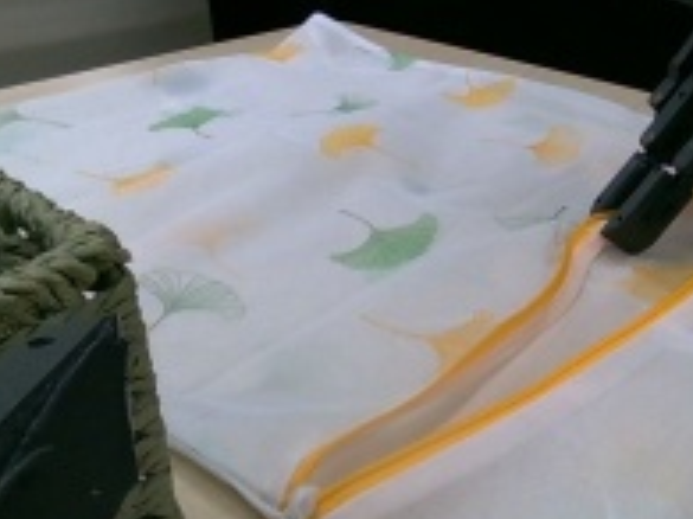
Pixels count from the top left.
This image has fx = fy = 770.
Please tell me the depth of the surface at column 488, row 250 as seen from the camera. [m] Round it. Roughly 0.36 m.
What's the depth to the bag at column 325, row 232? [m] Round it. Roughly 0.38 m.
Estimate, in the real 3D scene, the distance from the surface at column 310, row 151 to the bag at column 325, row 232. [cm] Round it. Roughly 11 cm.
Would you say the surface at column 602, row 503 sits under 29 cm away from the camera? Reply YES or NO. YES.
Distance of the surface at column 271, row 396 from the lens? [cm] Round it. Roughly 27 cm.
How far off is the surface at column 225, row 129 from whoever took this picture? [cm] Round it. Roughly 50 cm.
